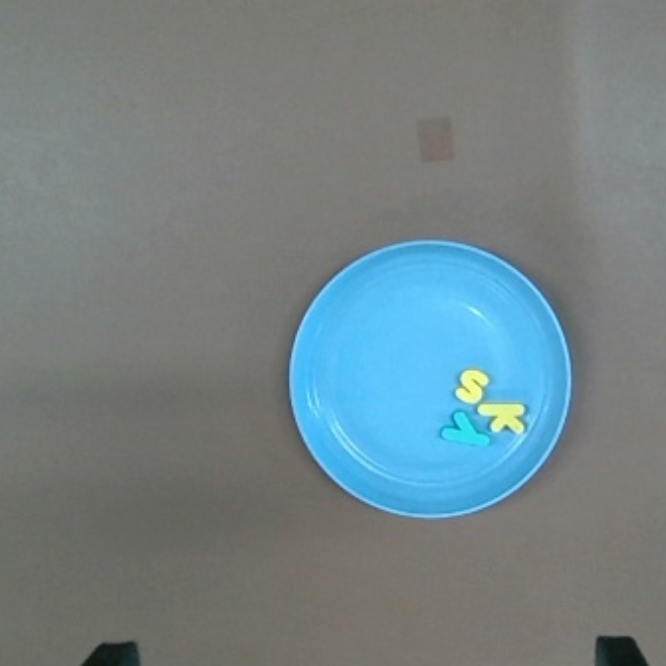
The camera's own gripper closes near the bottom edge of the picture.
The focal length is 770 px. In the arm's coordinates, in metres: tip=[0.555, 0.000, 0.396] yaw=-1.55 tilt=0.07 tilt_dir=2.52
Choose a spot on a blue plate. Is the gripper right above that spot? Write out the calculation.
Blue plate: at (431, 377)
Where the gripper would land: (431, 368)
Gap right in the image: about 0.000 m
Gap up in the image: about -0.007 m
Image right, in the arm's axes = (cos(yaw), sin(yaw)) = (cos(-1.55), sin(-1.55)) = (0.021, -1.000)
Image up, in the arm's axes = (-sin(yaw), cos(yaw)) = (1.000, 0.021)
Move = gap right * image right + gap up * image up = 0.000 * (0.021, -1.000) + (-0.007) * (1.000, 0.021) = (-0.007, 0.000) m
New position = tip + move = (0.555, 0.000) + (-0.007, 0.000) = (0.548, 0.000) m
Distance to move = sqrt((-0.007)^2 + 0.000^2) = 0.007 m
Lined up (within 0.02 m)? 0.007 < 0.02, so yes
